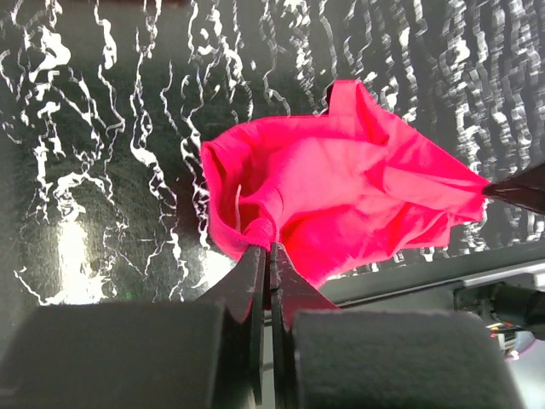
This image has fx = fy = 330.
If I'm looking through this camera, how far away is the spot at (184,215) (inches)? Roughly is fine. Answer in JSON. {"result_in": 15}
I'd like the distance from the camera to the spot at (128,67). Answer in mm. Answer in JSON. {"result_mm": 371}
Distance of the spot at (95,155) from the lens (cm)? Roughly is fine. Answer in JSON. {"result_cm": 36}
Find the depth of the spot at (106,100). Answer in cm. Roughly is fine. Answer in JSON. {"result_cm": 36}
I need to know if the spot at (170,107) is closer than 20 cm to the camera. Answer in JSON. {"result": false}
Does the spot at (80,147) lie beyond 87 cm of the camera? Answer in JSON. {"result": false}
